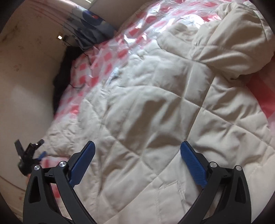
As for point x=152, y=157 and point x=138, y=113, the farther away is point x=138, y=113.
As for the cream quilted padded coat located at x=154, y=107 and point x=191, y=94, the farther away is the cream quilted padded coat located at x=154, y=107.
As for point x=166, y=161 and point x=51, y=126, the farther away is point x=51, y=126.
As for point x=214, y=92 and point x=93, y=79, the farther away is point x=93, y=79.
Going straight from point x=138, y=113 to the cream quilted padded coat located at x=154, y=107 covers 0.03 meters.
